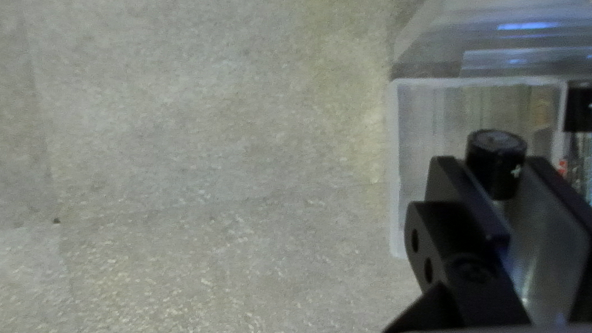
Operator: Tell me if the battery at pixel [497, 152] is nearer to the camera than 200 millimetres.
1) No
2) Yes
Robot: 2
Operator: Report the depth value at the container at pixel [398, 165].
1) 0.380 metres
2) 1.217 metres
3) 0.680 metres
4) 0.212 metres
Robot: 4
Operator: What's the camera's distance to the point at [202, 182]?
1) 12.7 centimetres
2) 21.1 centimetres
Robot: 2
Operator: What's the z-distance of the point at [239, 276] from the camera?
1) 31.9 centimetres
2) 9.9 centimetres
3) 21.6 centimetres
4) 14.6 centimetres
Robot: 3
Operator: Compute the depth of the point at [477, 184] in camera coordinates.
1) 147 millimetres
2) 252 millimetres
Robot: 1
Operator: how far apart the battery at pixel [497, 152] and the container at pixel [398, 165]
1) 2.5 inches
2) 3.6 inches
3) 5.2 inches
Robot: 1
